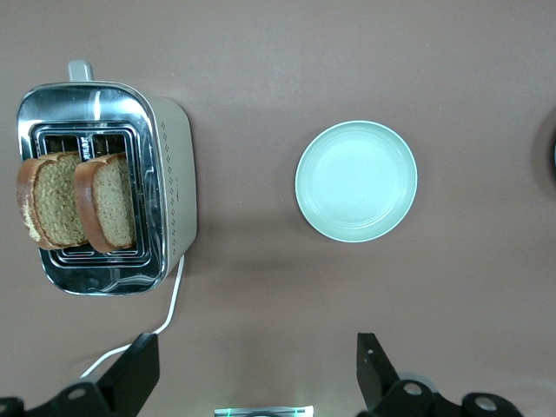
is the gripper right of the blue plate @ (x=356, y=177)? No.
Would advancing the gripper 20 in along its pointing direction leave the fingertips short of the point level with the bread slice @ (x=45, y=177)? No.
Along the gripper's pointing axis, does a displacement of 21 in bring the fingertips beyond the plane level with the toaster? Yes.
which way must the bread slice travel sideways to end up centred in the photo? Right.
